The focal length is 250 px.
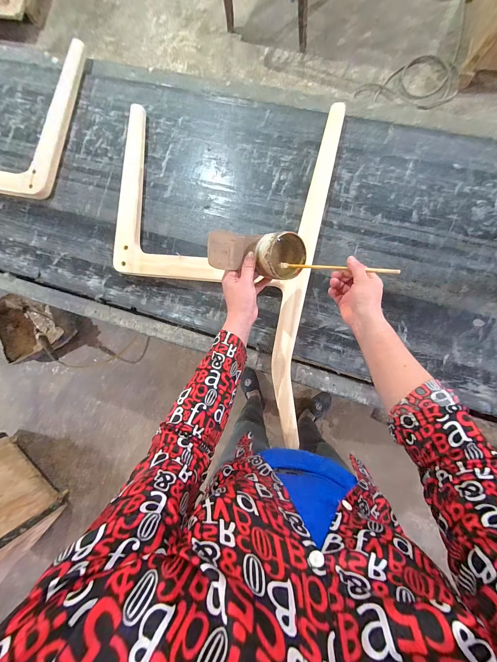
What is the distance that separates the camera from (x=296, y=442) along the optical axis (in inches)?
21.10

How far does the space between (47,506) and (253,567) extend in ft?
5.232

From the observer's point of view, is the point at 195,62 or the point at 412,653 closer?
the point at 412,653

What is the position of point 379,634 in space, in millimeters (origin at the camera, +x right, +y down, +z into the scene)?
(79, 183, 151)

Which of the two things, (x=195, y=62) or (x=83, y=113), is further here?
(x=195, y=62)

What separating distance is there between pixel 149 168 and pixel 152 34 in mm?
1596

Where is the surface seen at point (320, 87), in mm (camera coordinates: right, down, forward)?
(368, -1252, 1289)

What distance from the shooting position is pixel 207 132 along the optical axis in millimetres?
640

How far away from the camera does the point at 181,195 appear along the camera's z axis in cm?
64.3

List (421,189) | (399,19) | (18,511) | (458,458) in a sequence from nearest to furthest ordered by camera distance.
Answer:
1. (458,458)
2. (421,189)
3. (18,511)
4. (399,19)

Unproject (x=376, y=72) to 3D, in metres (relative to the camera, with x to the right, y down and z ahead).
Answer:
(0.647, -1.301, 1.261)

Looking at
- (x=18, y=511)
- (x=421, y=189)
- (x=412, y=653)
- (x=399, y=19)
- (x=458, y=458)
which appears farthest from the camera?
(x=399, y=19)

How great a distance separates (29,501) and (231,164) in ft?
5.469

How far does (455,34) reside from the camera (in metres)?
1.197

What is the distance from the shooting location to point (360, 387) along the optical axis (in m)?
0.568

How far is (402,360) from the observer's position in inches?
13.76

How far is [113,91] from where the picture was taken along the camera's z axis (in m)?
0.673

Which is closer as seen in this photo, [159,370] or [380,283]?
[380,283]

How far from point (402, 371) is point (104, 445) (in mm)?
1512

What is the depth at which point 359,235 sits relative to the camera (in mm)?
575

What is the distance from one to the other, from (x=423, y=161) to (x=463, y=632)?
0.743 metres

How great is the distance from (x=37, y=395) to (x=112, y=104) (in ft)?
4.941

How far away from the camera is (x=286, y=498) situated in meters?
0.269
